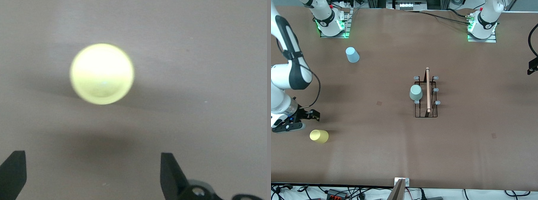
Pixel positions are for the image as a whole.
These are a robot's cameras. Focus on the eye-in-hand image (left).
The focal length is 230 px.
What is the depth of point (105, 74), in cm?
20.6
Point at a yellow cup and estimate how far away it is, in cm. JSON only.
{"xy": [102, 74], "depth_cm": 20.6}
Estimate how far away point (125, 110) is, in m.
0.289
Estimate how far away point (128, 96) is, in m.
0.289
